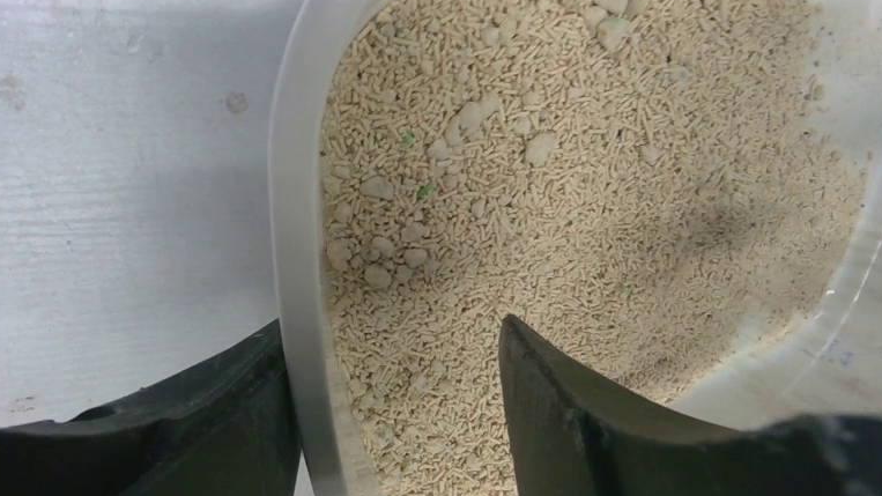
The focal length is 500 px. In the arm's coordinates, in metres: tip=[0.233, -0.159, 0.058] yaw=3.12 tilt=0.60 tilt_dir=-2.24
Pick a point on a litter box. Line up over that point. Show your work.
Litter box: at (837, 369)
Spot straight below the gripper: (370, 275)
Offset right in the picture ≈ 0.297 m
Offset up in the picture ≈ -0.112 m
Picture right, in the arm's axes = (cos(yaw), sin(yaw)) = (cos(3.12), sin(3.12)) = (-1.000, 0.022)
Picture up, in the arm's axes = (-sin(yaw), cos(yaw)) = (-0.022, -1.000)
Move = offset right × picture right + offset up × picture up = 0.297 × (-1.000, 0.022) + (-0.112) × (-0.022, -1.000) = (-0.295, 0.119) m
Target = tip + move = (0.233, -0.159) + (-0.295, 0.119) = (-0.062, -0.040) m
Distance to move = √((-0.295)² + 0.119²) = 0.318 m
Lined up to begin with (within 0.02 m)? 0.318 ≥ 0.02, so no
